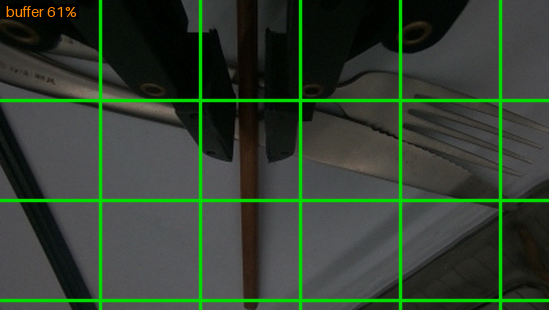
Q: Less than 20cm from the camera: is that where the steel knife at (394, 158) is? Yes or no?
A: yes
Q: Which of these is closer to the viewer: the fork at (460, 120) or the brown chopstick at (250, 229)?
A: the fork
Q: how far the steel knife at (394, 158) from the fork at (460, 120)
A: about 2.9cm
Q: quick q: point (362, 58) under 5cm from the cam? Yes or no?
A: no
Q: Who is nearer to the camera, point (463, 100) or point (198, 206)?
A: point (463, 100)
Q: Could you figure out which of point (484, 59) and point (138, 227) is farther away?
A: point (138, 227)
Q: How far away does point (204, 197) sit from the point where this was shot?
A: about 14.3cm
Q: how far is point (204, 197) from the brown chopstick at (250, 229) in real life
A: about 2.7cm
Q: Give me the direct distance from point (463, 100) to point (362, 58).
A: about 4.2cm
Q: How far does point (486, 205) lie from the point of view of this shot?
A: about 12.3cm
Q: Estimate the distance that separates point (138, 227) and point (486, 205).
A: about 16.6cm
